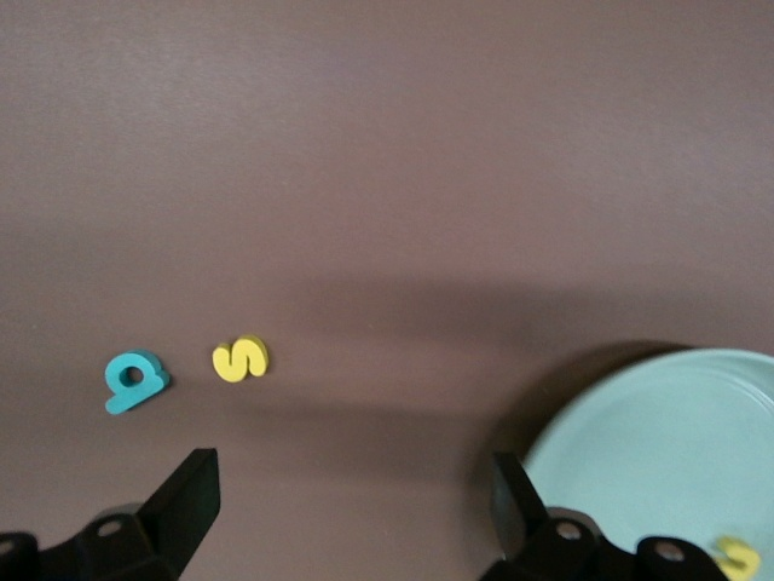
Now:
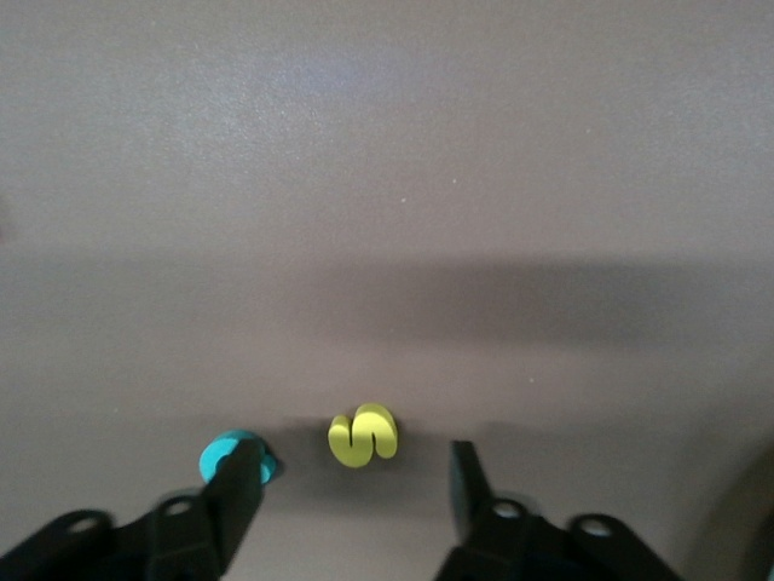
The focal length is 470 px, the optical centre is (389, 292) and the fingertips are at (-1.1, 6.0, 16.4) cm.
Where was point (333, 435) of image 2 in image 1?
[216, 355]
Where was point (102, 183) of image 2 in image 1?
[40, 139]
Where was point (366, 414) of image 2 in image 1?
[244, 341]
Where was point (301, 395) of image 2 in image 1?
[194, 323]
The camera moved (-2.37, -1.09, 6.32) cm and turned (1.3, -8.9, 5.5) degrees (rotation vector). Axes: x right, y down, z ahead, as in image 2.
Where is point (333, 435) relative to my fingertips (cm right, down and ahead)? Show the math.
Same point in image 1: (216, 355)
Lens distortion: small
Corrected for the turn = (216, 355) rotated by (-1.3, 8.9, -5.5) degrees = (301, 375)
Shift in y = 375 − 435 = -60 px
Pixels from centre = 375 − 292 = 83 px
Depth = (focal length × move down − pixels from centre × move ahead) / shift = (470 × (-1.09) − 83 × 6.32) / (-60) = (-512.3 − 524.56) / (-60) = -1036.86 / (-60) = 17.3 cm
Right of the camera = (x − centre x) × depth / focal length = (333 − 389) × 17.3 / 470 = -2.1 cm
Down from the camera = (y − centre y) × depth / focal length = (435 − 292) × 17.3 / 470 = 5.3 cm
From the fingertips = (right, down, depth) − fingertips = (-2.1, 5.3, 17.3) − (-1.1, 6.0, 16.4) = (-1.0, -0.7, 0.9) cm
Is that point where the fingertips would close? maybe
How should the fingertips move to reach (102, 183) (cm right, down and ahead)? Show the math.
Same point in image 1: (40, 139)
Lens distortion: small
Corrected for the turn = (40, 139) rotated by (-1.3, 8.9, -5.5) degrees = (133, 192)
Shift in x = 133 − 102 = 31 px
Pixels from centre = 133 − 389 = -256 px
Depth = (focal length × move right − pixels from centre × move ahead) / shift = (470 × (-2.37) − (-256) × 6.32) / 31 = (-1113.9 − (-1617.92)) / 31 = 504.02 / 31 = 16.3 cm
Right of the camera = (x − centre x) × depth / focal length = (102 − 389) × 16.3 / 470 = -10.0 cm
Down from the camera = (y − centre y) × depth / focal length = (183 − 292) × 16.3 / 470 = -3.8 cm
From the fingertips = (right, down, depth) − fingertips = (-10.0, -3.8, 16.3) − (-1.1, 6.0, 16.4) = (-8.9, -9.8, -0.1) cm
Is that point where the fingertips would close? no
